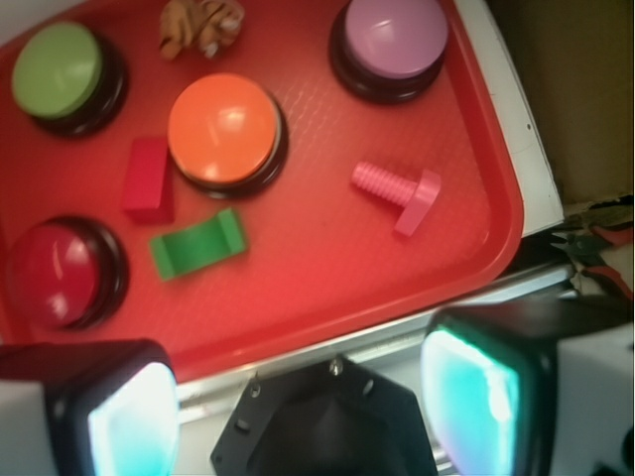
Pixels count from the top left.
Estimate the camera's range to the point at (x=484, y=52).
~248 mm
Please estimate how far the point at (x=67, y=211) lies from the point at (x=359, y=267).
~229 mm
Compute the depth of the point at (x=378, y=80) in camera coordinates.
~225 mm
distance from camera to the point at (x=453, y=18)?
~233 mm
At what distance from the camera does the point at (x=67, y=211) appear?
~245 mm
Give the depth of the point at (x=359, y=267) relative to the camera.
~245 mm
